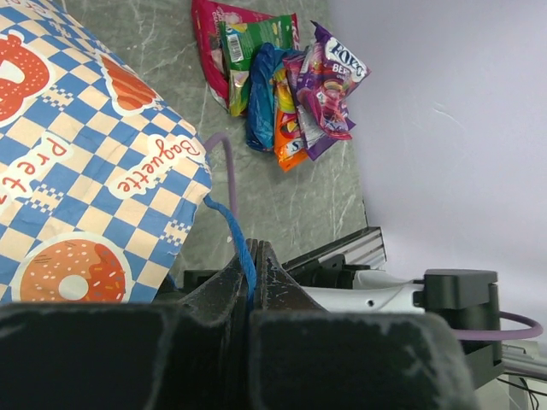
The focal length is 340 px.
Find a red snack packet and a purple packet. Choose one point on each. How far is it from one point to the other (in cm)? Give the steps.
Red snack packet: pixel (208, 13), depth ≈ 49.1 cm
Purple packet: pixel (331, 73), depth ≈ 48.9 cm
Offset across the image ≈ 20.3 cm
Depth offset = 49.1 - 48.9 = 0.2 cm
Straight-line distance = √(offset across the image² + depth offset²) = √(20.3² + 0.2²) = 20.3 cm
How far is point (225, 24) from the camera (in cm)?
47.3
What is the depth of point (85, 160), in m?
0.16
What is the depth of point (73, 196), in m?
0.16
